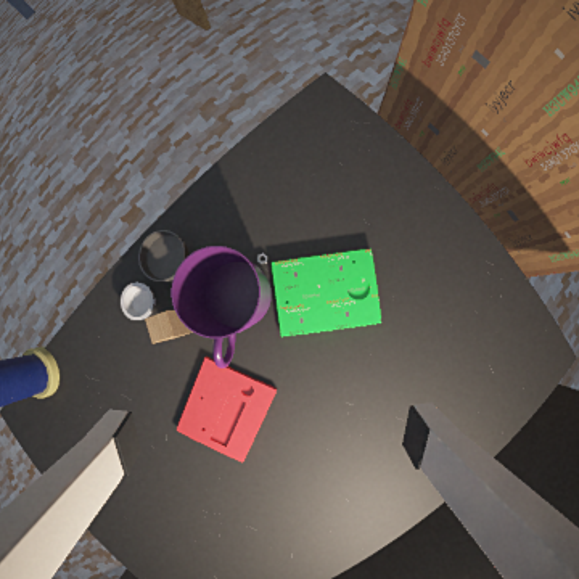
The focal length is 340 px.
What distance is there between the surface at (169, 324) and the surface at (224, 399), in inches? 6
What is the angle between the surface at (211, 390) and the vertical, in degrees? 89
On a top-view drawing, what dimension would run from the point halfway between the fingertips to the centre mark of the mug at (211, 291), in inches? 4
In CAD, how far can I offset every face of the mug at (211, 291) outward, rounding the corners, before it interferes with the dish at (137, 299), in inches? 3
